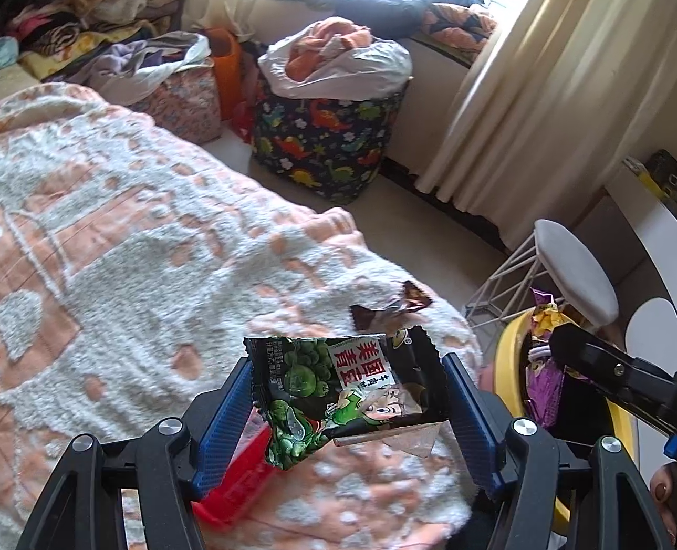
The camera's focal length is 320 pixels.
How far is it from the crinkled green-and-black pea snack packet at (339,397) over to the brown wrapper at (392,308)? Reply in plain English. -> In the real scene, the crinkled green-and-black pea snack packet at (339,397) and the brown wrapper at (392,308) are separated by 16.7 centimeters, point to point.
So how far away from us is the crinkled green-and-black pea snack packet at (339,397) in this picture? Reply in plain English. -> In this image, the depth of the crinkled green-and-black pea snack packet at (339,397) is roughly 10.3 centimeters.
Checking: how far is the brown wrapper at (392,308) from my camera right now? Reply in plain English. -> The brown wrapper at (392,308) lies at roughly 26.3 centimeters from the camera.
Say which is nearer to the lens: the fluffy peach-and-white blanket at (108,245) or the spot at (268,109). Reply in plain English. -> For the fluffy peach-and-white blanket at (108,245) versus the spot at (268,109), closer to the camera is the fluffy peach-and-white blanket at (108,245).
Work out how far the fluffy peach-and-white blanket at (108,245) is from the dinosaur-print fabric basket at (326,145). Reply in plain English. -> The estimated distance from the dinosaur-print fabric basket at (326,145) to the fluffy peach-and-white blanket at (108,245) is 91.3 centimeters.
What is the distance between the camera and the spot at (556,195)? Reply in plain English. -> Measured from the camera, the spot at (556,195) is 102.2 centimeters away.
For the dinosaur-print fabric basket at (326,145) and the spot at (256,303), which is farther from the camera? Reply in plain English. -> Of the two, the dinosaur-print fabric basket at (326,145) and the spot at (256,303), the farther is the dinosaur-print fabric basket at (326,145).
